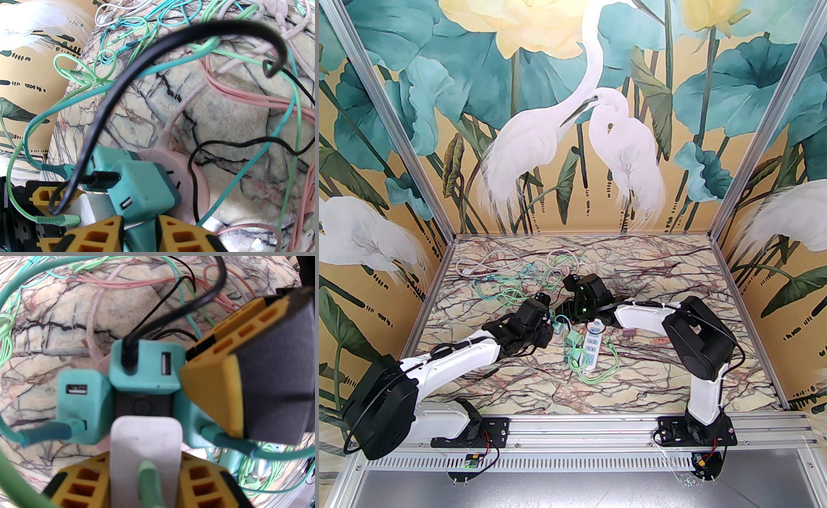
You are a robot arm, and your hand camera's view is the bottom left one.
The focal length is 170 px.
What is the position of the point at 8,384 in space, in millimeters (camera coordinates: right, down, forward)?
(-163, 8, 144)

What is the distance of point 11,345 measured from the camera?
0.150 meters

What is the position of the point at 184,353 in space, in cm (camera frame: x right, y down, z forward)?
(2.2, -1.3, 8.5)

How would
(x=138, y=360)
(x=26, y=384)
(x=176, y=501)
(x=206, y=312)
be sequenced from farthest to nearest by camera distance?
(x=206, y=312) → (x=26, y=384) → (x=138, y=360) → (x=176, y=501)

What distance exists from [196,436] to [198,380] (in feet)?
0.115

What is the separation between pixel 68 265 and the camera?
0.170 metres

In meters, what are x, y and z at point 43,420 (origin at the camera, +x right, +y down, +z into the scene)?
(-0.104, 0.045, 0.143)

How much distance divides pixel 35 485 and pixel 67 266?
0.294 metres

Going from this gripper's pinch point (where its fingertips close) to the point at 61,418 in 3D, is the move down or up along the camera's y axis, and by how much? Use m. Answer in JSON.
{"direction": "up", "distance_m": 0.025}

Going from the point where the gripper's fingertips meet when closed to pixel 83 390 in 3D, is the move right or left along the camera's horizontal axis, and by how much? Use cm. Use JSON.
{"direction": "left", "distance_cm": 2.4}

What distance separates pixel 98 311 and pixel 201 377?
0.473 ft

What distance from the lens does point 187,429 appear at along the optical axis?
0.082 meters

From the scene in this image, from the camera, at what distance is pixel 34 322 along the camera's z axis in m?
0.156

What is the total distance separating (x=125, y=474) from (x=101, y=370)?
84mm

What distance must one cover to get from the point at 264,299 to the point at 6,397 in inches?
10.06

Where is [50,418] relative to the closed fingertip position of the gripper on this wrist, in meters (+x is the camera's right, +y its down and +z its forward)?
(-0.090, -0.003, 0.053)

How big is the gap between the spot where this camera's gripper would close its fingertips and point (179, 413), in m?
0.036

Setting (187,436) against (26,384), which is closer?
(187,436)

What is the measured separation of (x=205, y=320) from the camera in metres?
0.171

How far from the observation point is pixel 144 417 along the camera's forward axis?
0.068 m

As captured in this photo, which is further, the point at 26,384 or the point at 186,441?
the point at 26,384

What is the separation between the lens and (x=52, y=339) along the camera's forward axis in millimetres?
155

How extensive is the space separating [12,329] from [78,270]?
11.7 centimetres

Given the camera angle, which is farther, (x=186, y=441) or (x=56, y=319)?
(x=56, y=319)

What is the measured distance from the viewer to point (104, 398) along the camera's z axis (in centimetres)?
8.5

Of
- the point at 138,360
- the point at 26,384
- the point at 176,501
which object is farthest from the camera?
the point at 26,384

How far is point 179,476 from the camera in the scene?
6.1 centimetres
